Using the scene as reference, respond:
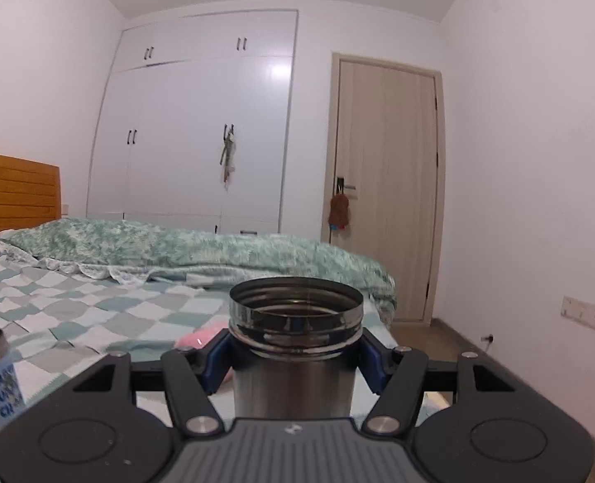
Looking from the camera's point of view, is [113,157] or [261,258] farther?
[113,157]

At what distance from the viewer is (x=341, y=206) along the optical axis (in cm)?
216.3

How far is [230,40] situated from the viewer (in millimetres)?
2161

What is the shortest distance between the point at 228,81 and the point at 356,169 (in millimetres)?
1235

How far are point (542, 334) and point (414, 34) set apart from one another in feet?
8.280

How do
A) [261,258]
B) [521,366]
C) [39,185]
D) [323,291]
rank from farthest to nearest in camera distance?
1. [39,185]
2. [521,366]
3. [261,258]
4. [323,291]

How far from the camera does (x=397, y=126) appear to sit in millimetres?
2178

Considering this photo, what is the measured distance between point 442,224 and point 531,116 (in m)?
1.186

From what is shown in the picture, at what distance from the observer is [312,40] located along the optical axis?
215.7 centimetres

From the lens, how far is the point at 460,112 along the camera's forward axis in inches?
76.47

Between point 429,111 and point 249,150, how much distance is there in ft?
4.804

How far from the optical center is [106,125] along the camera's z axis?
2.208 m

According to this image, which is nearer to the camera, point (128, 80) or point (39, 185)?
point (39, 185)

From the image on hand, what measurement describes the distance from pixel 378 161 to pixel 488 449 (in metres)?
2.315

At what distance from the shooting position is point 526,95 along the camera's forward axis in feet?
3.803

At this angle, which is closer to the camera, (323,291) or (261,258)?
(323,291)

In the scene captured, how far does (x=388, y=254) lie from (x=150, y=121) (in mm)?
2181

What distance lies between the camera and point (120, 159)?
2216 millimetres

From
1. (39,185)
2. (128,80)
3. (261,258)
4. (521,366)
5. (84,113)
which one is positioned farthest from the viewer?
(128,80)

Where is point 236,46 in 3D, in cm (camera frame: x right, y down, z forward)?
(-50.2, -164.5, 216.3)

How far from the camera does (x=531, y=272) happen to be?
1170 millimetres

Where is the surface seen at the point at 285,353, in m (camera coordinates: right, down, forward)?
(-0.004, 0.039, 0.102)

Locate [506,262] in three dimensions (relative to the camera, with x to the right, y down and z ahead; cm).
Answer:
(114.2, 9.5, 140.0)
